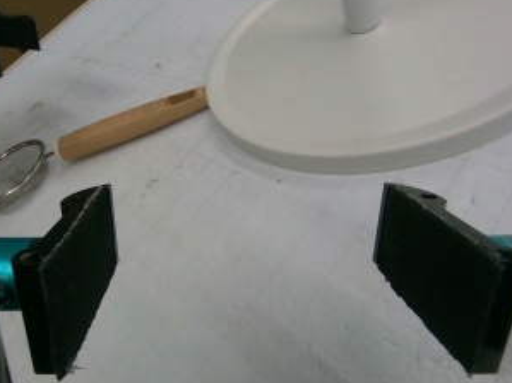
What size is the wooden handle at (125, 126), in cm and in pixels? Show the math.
Actual size ≈ 11.6 cm
Opposite edges: (59, 151), (205, 96)
Size in pixels = √((205 − 59)² + (151 − 96)²) = 156 px
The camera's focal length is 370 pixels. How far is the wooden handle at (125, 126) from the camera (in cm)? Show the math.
Distance from the camera = focal length × actual size / size in pixels = 370 × 11.6 / 156 = 27.5 cm
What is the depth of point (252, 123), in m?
0.208
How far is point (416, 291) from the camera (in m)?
0.084
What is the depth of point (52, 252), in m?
0.070
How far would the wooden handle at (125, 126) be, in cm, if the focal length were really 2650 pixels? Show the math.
Distance from the camera = focal length × actual size / size in pixels = 2650 × 11.6 / 156 = 197.1 cm
